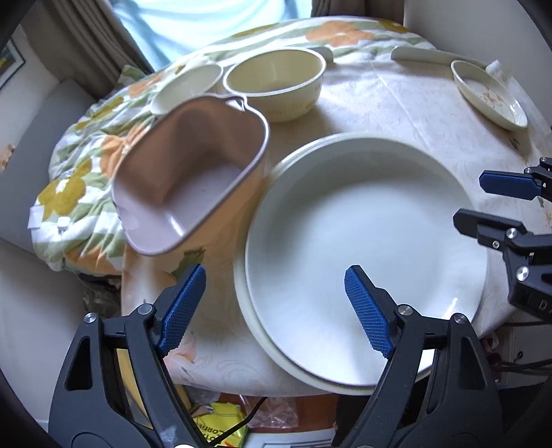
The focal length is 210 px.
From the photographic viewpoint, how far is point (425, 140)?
0.183 meters

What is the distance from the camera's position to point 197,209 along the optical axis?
20.3 cm

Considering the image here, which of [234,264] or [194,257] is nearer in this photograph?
[234,264]

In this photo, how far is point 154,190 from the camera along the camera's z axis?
214mm

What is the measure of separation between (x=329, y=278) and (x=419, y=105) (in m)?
0.246

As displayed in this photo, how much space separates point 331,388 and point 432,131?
0.268 m

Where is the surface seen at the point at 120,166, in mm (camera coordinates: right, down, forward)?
(-163, -47, 176)

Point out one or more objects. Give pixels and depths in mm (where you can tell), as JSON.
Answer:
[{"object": "flowered quilt", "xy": [79, 192]}, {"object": "small flowered dish", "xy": [490, 92]}, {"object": "white plate", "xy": [362, 241], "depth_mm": 148}, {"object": "pink square tub", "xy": [190, 172], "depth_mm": 225}, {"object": "cream bowl", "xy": [276, 86]}, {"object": "small white bowl", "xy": [186, 86], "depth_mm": 261}]

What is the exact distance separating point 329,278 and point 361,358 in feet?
0.204

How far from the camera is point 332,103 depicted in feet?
0.745

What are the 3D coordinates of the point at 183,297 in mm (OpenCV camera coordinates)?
(-42, 40, 84)

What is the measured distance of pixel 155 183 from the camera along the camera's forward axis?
0.700ft

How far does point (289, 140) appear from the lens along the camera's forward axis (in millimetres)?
215

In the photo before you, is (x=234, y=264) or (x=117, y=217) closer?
(x=234, y=264)

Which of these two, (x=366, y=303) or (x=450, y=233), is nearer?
(x=366, y=303)

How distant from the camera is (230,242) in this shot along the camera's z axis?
0.595ft

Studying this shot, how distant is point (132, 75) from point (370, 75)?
1.410 metres

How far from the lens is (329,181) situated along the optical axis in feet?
0.513
